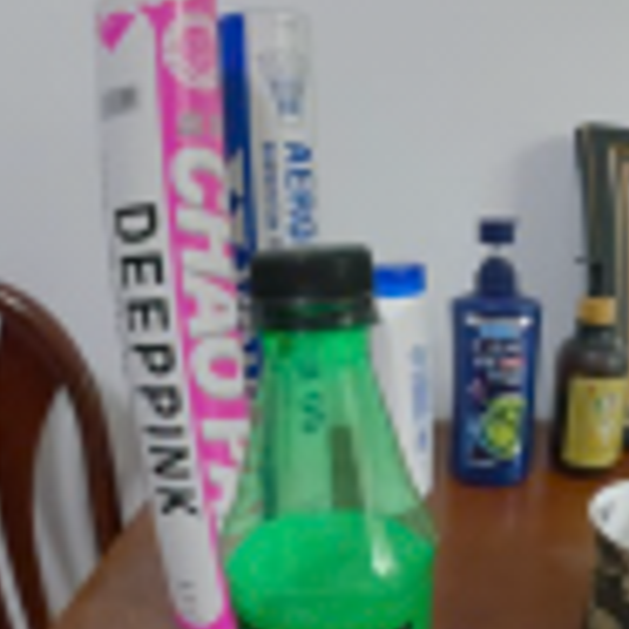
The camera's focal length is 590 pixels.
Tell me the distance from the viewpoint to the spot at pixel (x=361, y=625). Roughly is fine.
~13 cm
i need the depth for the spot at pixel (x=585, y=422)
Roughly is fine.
~50 cm
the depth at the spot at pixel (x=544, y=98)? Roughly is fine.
~62 cm
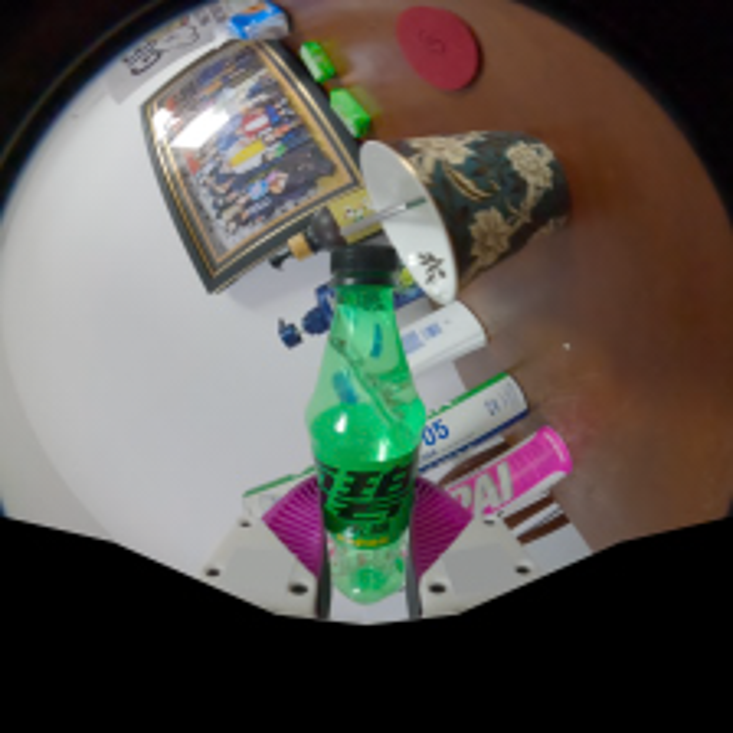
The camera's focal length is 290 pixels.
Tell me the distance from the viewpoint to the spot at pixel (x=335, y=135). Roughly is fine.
~34 cm
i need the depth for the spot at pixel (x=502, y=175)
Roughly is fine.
~9 cm
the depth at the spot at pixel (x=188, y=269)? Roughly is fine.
~48 cm
